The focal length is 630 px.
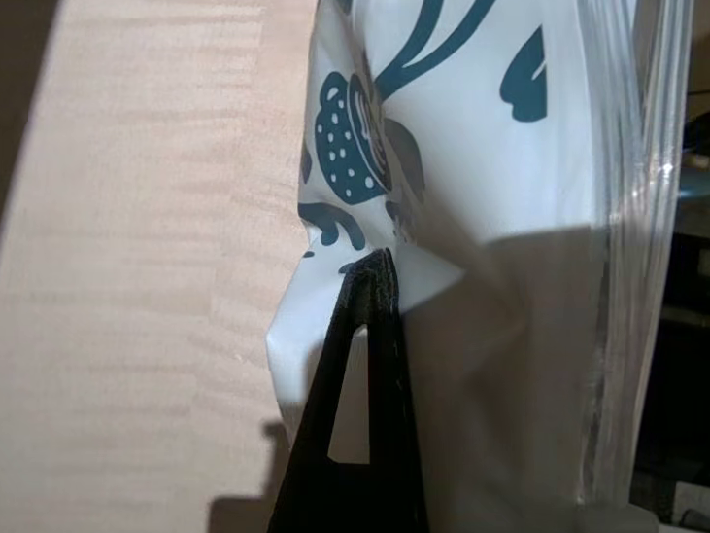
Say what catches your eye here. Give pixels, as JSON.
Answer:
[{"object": "zip strip", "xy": [640, 227]}]

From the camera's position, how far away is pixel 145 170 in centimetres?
22.8

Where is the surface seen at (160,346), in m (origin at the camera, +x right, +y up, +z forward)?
(-0.066, -0.027, 0.214)

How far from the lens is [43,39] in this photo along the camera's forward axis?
0.790 ft

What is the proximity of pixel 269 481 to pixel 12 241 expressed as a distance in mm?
125

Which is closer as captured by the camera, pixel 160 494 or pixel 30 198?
pixel 160 494

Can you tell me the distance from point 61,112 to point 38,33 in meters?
0.035

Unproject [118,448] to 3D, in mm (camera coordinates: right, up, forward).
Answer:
(-79, -61, 206)

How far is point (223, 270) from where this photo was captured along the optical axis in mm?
219

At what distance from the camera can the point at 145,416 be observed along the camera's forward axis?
208mm

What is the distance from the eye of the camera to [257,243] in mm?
221

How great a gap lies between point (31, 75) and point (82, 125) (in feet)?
0.098

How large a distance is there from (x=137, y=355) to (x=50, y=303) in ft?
0.120

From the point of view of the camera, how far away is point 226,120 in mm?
232

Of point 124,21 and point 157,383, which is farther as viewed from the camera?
point 124,21

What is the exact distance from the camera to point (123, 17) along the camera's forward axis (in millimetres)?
242

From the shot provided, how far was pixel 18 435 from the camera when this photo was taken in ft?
0.681
